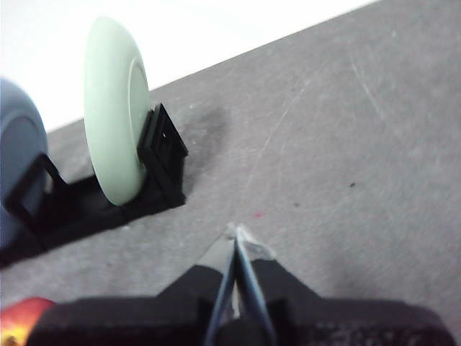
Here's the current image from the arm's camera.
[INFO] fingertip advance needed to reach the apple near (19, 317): 5.9 cm
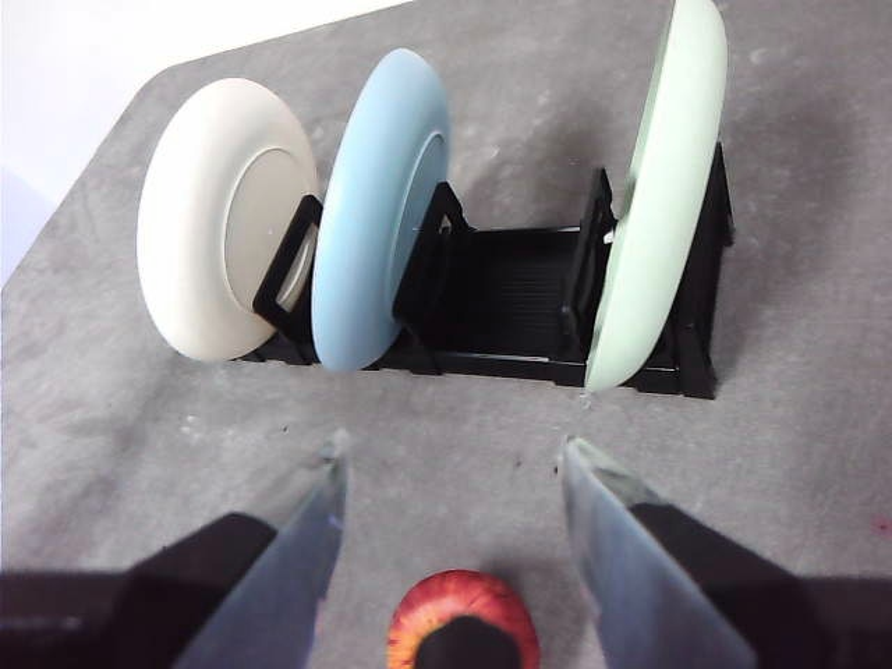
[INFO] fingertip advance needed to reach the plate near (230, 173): 28.6 cm
